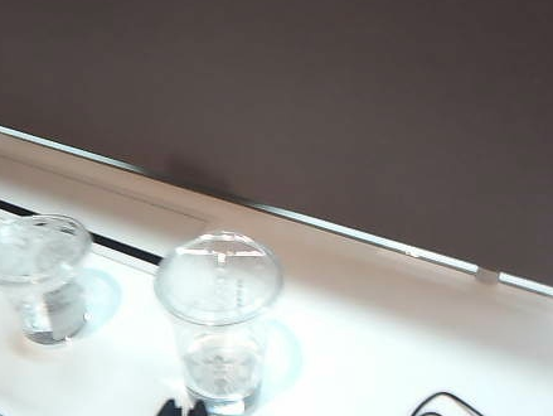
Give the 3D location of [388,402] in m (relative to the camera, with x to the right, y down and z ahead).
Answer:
(0.097, 0.169, 0.508)

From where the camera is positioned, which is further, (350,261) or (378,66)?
(350,261)

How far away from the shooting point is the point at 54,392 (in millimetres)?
504

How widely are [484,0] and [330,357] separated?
0.332 metres

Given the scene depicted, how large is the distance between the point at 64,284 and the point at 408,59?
1.180 feet

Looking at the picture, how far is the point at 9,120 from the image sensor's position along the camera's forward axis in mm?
812

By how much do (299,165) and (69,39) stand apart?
1.012 feet

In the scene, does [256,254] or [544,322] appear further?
[544,322]

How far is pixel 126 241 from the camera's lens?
0.669 metres

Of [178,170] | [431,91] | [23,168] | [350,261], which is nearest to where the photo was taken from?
[431,91]

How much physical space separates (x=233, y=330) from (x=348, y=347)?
7.36 inches

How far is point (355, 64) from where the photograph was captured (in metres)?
0.529

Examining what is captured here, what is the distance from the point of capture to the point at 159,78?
64.0 centimetres

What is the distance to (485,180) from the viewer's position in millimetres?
547

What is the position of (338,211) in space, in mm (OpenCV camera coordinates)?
(69, 4, 650)

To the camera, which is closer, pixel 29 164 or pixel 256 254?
pixel 256 254

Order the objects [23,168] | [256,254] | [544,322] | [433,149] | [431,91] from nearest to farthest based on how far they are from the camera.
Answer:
[256,254] < [431,91] < [433,149] < [544,322] < [23,168]

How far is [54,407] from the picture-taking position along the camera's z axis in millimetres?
491

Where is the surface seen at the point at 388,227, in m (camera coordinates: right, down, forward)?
(0.122, 0.021, 0.633)

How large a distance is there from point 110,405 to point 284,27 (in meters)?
0.376

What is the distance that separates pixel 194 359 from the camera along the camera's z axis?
431 mm

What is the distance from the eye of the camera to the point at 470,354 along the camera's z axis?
55.2 centimetres

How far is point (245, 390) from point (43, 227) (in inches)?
9.22
